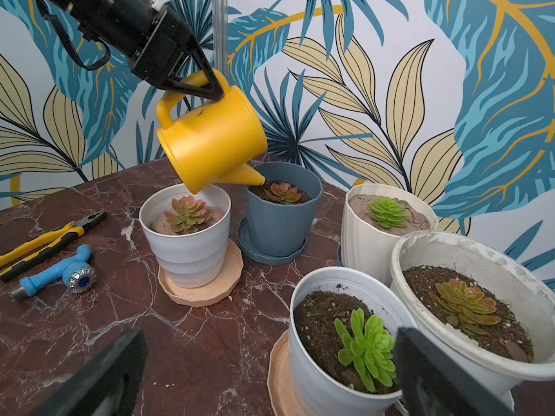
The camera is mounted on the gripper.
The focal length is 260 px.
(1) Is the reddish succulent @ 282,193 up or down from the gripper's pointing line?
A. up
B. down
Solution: B
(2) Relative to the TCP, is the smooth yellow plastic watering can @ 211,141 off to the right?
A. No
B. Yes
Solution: A
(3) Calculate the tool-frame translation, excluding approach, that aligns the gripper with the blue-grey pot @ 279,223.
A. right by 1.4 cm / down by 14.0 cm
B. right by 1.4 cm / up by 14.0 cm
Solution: A
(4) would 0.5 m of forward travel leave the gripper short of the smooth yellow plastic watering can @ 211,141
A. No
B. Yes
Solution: A
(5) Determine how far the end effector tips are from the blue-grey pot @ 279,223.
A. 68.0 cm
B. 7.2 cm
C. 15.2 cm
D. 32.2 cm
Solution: D
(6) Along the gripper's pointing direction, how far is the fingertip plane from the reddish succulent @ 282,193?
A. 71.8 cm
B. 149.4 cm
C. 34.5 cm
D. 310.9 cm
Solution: C
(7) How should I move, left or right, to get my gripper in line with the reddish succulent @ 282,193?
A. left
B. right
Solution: B
